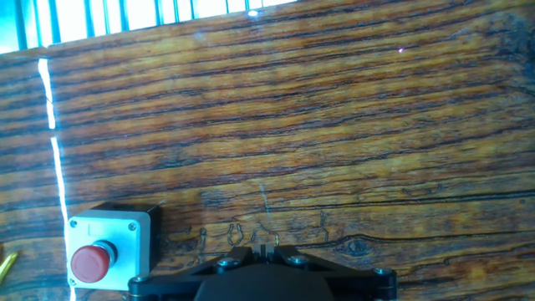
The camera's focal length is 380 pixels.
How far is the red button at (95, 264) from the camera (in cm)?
33.0
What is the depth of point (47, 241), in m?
0.439
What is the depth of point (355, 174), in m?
0.422
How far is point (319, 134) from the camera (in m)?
0.421
